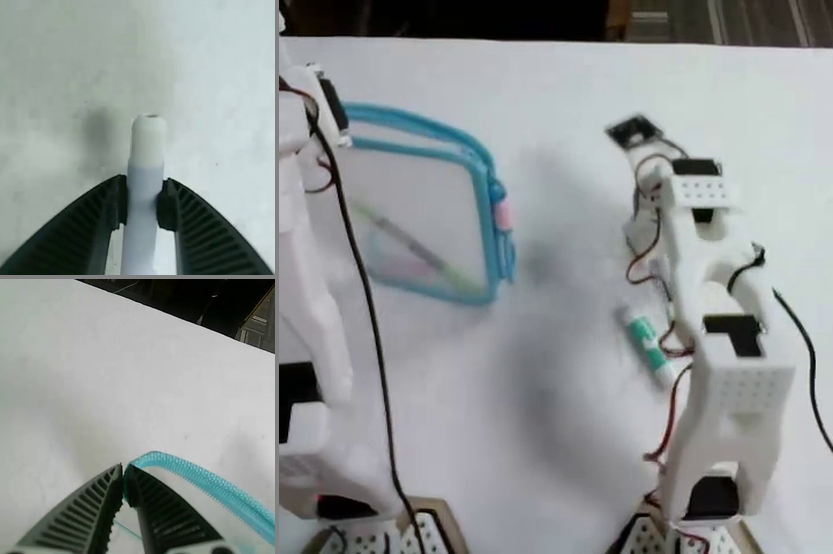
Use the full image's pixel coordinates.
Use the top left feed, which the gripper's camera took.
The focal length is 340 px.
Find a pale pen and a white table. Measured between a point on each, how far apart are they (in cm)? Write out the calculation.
Pale pen: pixel (141, 240), depth ≈ 13.2 cm
White table: pixel (13, 67), depth ≈ 13.5 cm
Difference across the image ≈ 8.4 cm
Depth difference = 13.5 − 13.2 = 0.3 cm
Distance = √(difference across the image² + depth difference²) = √(8.4² + 0.3²) = 8.4 cm
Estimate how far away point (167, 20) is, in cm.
13.2
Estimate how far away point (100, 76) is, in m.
0.137
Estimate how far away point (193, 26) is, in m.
0.134
